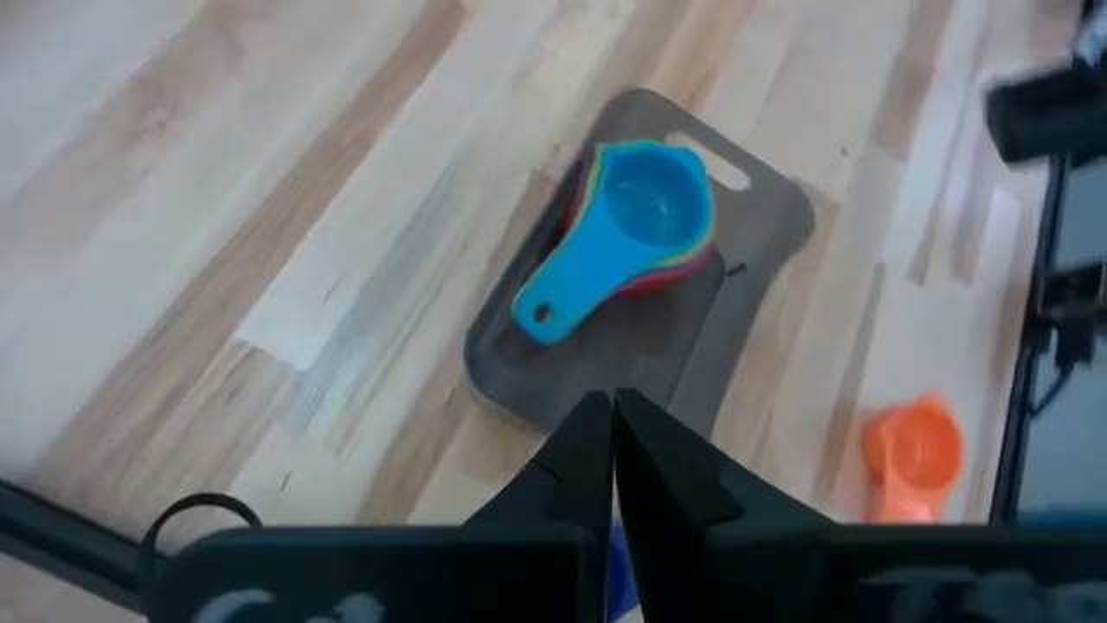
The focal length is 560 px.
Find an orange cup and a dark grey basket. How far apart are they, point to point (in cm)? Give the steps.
Orange cup: pixel (914, 454), depth ≈ 37.9 cm
Dark grey basket: pixel (760, 243), depth ≈ 40.8 cm
Offset across the image ≈ 17.6 cm
Depth offset = 40.8 - 37.9 = 2.9 cm
Total distance = √(offset across the image² + depth offset²) = √(17.6² + 2.9²) = 17.8 cm
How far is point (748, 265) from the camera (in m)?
0.40
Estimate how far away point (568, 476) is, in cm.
6.9
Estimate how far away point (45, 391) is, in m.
0.27
